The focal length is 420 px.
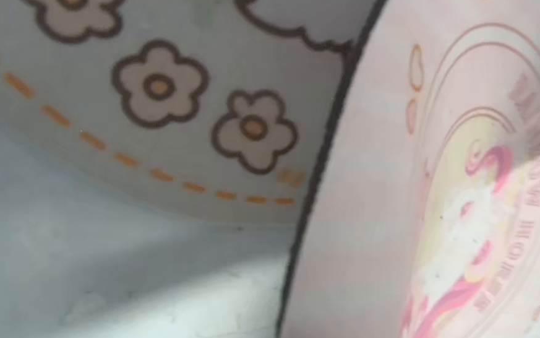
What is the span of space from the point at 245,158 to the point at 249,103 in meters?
0.014

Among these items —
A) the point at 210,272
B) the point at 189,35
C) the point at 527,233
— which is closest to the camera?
the point at 189,35

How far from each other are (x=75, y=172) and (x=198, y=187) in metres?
0.026

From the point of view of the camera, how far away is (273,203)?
12.3 centimetres

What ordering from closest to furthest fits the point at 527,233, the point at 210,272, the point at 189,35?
the point at 189,35 → the point at 210,272 → the point at 527,233

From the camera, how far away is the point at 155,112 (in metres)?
0.107

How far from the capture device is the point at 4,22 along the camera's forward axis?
0.310ft

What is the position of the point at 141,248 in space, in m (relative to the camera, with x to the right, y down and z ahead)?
(-0.030, 0.018, 0.118)

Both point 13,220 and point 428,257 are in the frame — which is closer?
point 13,220

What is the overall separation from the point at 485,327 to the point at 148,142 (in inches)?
5.54

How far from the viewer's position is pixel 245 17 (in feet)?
0.337

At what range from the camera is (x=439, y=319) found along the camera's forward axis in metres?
0.144

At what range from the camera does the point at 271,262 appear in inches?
5.10

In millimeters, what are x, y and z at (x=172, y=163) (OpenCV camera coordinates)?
(-22, -2, 112)

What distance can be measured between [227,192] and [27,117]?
45mm

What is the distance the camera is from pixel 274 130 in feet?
0.376

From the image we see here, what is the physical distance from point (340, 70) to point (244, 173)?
0.120ft

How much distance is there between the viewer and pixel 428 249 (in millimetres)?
131

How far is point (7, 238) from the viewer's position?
11.0 centimetres

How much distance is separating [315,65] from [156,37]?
38 mm

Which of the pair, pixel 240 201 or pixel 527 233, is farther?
pixel 527 233

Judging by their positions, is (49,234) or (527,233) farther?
(527,233)

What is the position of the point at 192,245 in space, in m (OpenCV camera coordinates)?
(-0.019, 0.018, 0.122)
